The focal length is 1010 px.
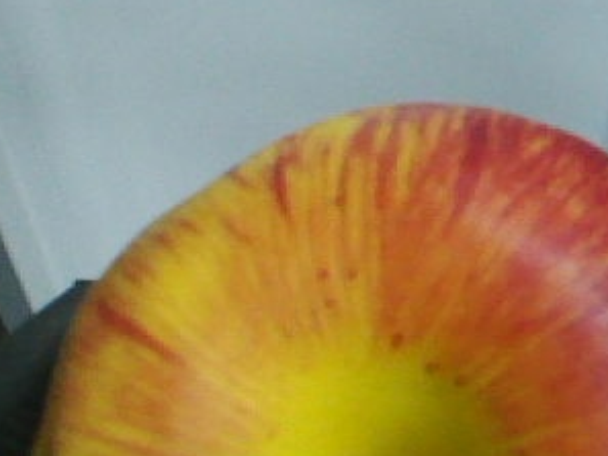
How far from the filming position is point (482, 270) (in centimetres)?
8.7

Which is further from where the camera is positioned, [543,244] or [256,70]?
[256,70]

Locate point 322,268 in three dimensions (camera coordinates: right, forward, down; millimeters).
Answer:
(2, 89, 4)

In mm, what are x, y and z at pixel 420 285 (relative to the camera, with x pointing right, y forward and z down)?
(10, 87, 5)

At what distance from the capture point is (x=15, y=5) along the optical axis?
0.347m

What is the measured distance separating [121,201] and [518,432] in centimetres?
36.5

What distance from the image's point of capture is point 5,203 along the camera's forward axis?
0.394 metres

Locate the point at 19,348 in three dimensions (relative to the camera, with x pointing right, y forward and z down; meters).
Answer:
(-0.027, 0.104, 0.011)

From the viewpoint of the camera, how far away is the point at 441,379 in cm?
8.6

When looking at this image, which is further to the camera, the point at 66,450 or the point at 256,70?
the point at 256,70

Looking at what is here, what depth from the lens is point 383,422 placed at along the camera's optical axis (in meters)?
0.087

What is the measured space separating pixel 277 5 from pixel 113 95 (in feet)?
0.238

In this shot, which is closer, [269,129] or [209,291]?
[209,291]

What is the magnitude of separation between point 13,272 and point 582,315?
0.389 meters

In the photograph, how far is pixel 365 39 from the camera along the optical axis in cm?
42.9

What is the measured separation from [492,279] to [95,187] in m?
0.348

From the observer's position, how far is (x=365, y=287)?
0.088 m

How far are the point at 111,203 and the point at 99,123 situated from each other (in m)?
0.041

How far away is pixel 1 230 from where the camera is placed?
414 millimetres

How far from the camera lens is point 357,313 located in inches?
3.43
